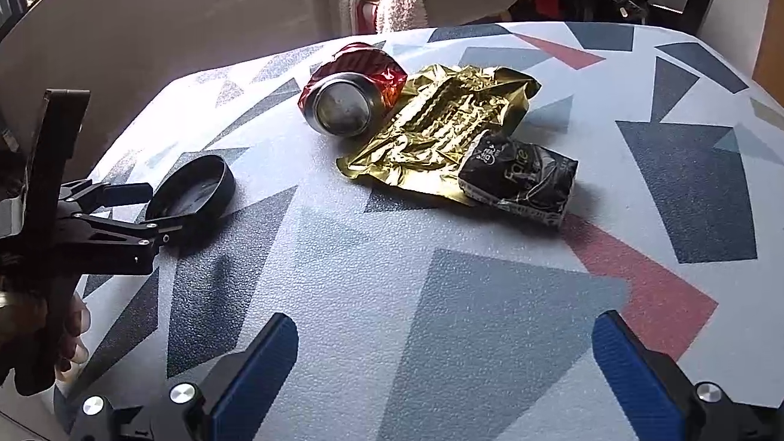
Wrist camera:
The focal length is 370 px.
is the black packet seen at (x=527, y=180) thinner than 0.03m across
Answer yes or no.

No

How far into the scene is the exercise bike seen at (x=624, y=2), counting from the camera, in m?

0.672m

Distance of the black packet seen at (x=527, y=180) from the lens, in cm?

20.3cm

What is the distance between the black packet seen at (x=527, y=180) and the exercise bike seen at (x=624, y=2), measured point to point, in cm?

75.6cm

